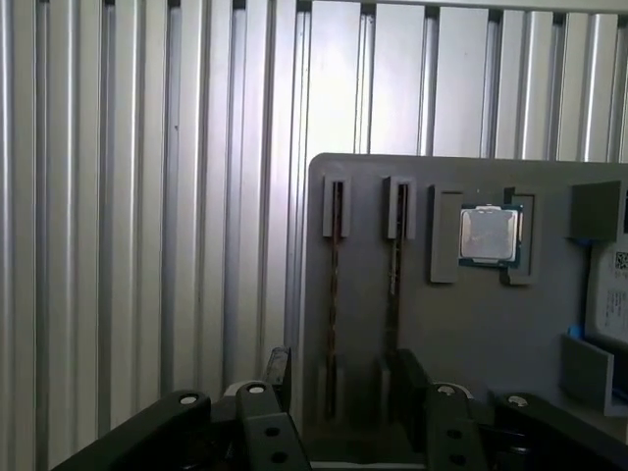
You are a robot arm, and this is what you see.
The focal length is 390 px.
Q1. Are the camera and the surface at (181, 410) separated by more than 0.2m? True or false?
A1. false

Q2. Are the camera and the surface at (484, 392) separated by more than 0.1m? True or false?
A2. true

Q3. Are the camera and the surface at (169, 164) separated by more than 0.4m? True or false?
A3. false

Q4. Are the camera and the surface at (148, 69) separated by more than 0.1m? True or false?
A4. true

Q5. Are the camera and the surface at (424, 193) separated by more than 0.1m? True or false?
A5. true

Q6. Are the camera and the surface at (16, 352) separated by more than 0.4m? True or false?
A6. false

